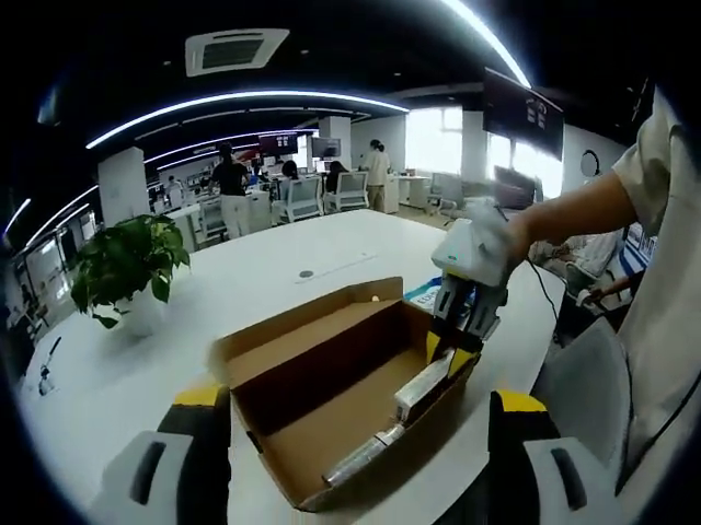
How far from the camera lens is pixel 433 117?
392.2 centimetres

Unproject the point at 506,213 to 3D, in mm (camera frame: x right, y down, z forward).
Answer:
(720, -357, 944)

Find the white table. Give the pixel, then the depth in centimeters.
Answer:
(274, 273), 65.2 centimeters

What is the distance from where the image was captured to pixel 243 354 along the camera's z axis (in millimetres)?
346

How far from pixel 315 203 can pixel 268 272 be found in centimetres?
237.1

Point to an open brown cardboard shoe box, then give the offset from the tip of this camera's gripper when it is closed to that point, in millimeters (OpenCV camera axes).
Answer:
[330,372], offset (-42, 74, 189)

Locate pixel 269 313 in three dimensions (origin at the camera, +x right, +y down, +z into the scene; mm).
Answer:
(-205, 62, 489)

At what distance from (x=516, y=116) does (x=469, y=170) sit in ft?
12.57

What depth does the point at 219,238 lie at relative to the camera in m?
2.69

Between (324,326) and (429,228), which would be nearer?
(324,326)

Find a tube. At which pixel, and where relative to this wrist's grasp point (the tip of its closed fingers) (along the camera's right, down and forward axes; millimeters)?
(362,459), offset (3, 141, 77)

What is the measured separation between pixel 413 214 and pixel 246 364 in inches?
170.70

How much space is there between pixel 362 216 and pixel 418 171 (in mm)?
4214

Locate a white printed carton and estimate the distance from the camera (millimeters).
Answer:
(422, 388), 253 millimeters

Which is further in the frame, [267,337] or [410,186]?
[410,186]

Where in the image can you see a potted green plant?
(126, 269)

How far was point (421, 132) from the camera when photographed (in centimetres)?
426.6

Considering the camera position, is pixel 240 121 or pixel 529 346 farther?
pixel 240 121

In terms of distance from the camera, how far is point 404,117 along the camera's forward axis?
4345mm

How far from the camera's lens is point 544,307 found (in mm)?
475

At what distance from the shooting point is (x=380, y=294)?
42.4 cm

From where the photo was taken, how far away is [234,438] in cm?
23.4
